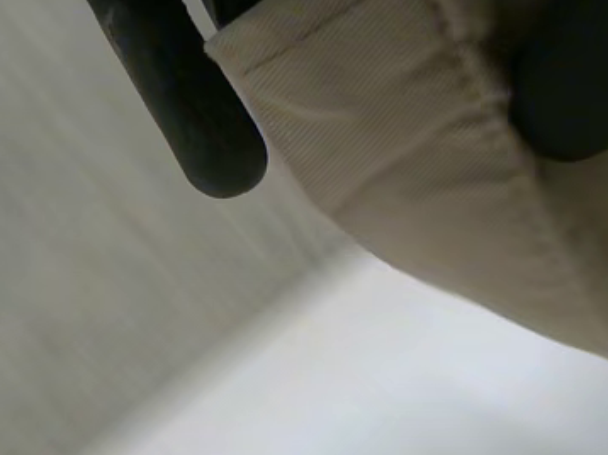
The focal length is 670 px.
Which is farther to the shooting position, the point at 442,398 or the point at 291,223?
the point at 291,223

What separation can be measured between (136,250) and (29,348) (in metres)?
0.10

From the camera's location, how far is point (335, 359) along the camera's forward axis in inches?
14.83

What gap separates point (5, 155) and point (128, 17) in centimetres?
43.6

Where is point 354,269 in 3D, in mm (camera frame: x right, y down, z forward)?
(36, 29, 476)

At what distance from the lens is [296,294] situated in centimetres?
50.2

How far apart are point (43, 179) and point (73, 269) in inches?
2.84

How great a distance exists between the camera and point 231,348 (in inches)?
19.25

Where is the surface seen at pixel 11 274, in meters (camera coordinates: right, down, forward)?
(-0.214, 0.033, 0.530)

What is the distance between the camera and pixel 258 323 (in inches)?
19.62

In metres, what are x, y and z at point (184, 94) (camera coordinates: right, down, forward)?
(-0.022, -0.025, 0.126)

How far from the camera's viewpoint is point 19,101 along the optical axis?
1.700 ft

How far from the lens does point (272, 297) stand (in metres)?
0.53

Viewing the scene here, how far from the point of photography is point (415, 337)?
346mm

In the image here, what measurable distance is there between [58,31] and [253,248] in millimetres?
227

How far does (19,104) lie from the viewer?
1.701 feet

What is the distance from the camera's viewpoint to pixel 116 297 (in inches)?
21.85

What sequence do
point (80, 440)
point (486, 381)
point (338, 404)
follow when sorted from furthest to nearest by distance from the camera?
point (80, 440)
point (338, 404)
point (486, 381)

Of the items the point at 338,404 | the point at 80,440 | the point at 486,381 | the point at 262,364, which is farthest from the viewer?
the point at 80,440

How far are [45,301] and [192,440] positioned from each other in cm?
20.3

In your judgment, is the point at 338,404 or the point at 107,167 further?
the point at 107,167

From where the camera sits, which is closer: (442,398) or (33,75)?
(442,398)

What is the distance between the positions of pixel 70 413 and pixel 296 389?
25.6 centimetres
